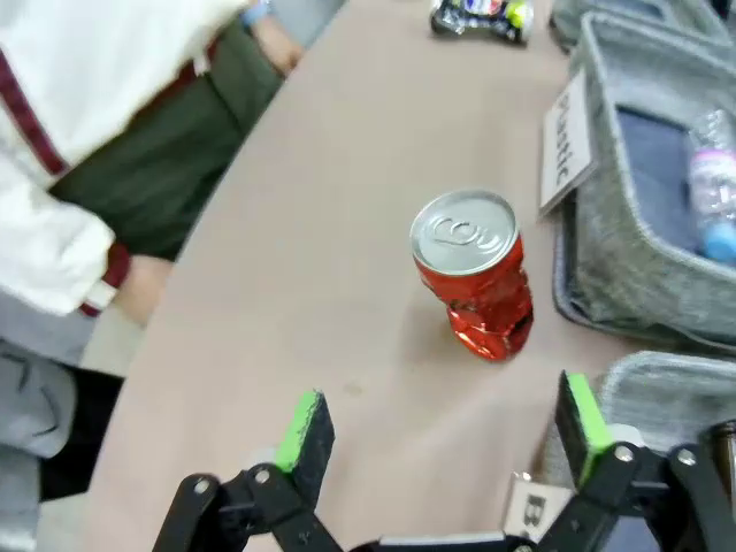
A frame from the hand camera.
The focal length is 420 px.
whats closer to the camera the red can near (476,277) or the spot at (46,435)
the red can near (476,277)
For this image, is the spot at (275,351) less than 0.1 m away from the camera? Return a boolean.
false
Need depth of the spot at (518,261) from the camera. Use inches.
7.3 in
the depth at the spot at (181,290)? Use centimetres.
33.7 cm
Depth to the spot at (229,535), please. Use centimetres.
9.2 cm
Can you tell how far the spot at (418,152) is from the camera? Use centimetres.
36.5 cm
